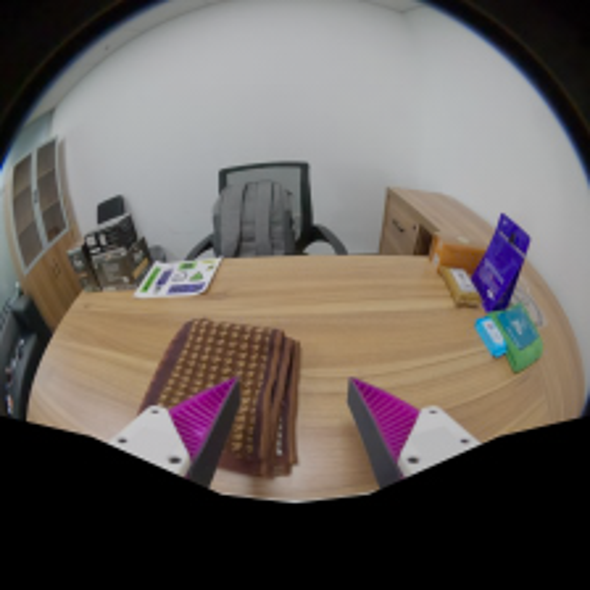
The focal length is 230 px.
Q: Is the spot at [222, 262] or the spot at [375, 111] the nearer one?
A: the spot at [222, 262]
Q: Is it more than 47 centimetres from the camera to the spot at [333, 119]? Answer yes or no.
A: yes
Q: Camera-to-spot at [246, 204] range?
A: roughly 84.8 centimetres
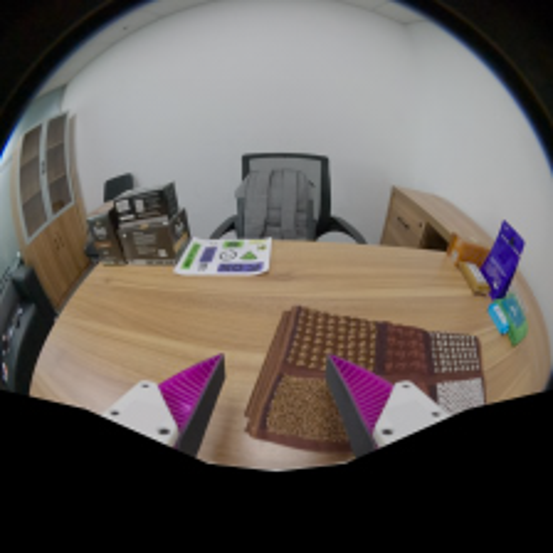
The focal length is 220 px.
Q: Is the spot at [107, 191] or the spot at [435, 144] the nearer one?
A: the spot at [435, 144]
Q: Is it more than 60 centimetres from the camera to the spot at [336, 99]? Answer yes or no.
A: yes
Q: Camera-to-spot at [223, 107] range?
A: roughly 108.1 centimetres
